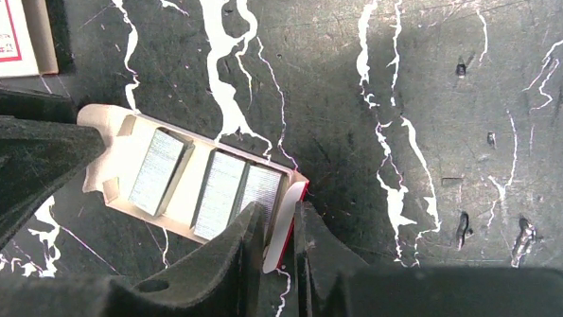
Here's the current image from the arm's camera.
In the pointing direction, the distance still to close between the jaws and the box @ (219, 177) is 1.2 cm.
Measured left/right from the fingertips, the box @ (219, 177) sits 2.2 cm left.
